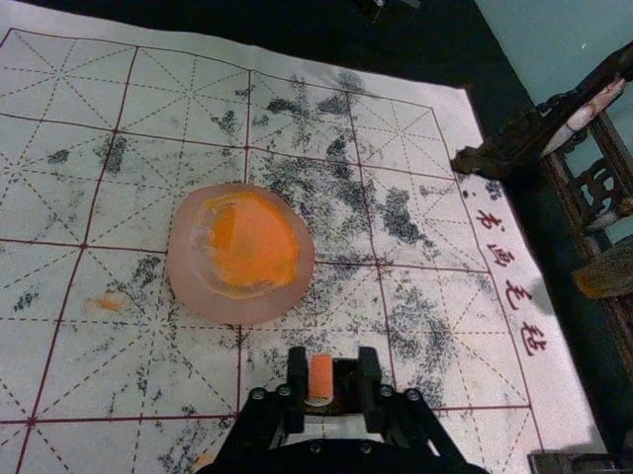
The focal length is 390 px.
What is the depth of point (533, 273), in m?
0.33
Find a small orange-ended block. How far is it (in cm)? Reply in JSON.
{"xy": [318, 377], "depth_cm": 15.4}
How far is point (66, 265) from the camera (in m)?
0.23
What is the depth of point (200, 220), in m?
0.26
